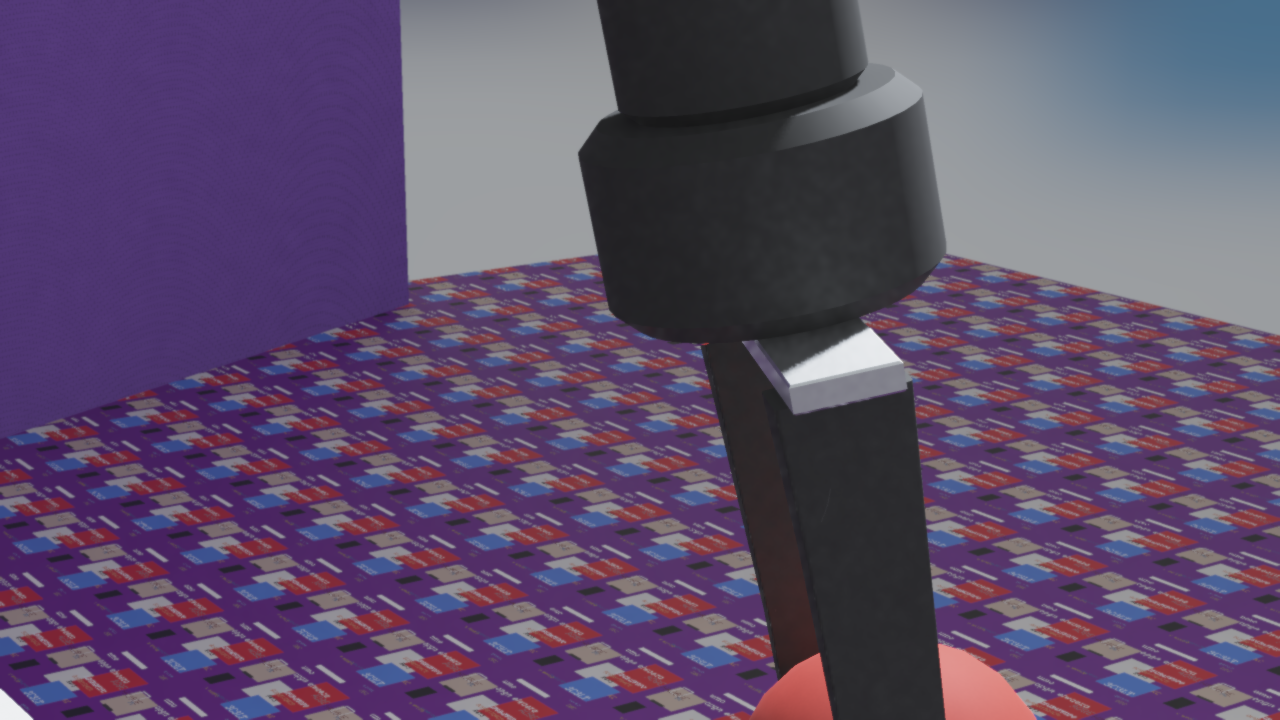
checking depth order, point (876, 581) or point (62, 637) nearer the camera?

point (876, 581)

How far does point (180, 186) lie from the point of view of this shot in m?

5.04

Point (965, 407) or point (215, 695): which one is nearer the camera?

point (215, 695)

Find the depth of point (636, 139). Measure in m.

0.45

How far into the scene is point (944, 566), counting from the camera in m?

3.89

